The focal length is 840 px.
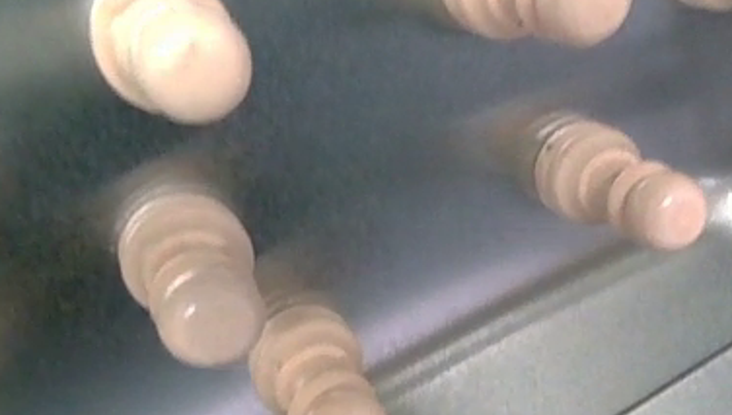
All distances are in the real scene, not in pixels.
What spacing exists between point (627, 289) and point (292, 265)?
0.200 ft

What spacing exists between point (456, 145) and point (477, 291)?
0.081ft

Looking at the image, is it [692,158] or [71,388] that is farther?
[692,158]

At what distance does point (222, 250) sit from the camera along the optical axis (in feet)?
0.34

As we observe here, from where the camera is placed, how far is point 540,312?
0.14 metres

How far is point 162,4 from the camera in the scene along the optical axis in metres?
0.09

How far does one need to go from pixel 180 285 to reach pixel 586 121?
68 millimetres

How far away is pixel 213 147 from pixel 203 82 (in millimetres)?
31

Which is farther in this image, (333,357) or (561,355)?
(561,355)

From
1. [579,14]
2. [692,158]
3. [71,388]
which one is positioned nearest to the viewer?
[579,14]

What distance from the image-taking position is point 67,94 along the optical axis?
107 mm

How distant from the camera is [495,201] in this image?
0.428 ft

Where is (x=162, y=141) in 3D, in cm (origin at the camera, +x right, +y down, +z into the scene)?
(-2.5, -0.8, 11.2)

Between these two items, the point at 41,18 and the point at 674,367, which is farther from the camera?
the point at 674,367

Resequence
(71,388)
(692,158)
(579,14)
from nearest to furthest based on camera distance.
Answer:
(579,14), (71,388), (692,158)

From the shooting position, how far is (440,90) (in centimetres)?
12.2

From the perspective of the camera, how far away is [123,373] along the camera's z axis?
11.9 centimetres

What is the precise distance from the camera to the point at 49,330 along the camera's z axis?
0.11m

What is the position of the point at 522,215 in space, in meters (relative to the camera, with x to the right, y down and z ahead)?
(0.025, 0.001, 0.133)

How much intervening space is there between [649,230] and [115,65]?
2.67 inches

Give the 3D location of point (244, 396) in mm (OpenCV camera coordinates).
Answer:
(-18, 28, 126)

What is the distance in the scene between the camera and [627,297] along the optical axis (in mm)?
144

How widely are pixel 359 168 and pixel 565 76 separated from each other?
3.5 centimetres
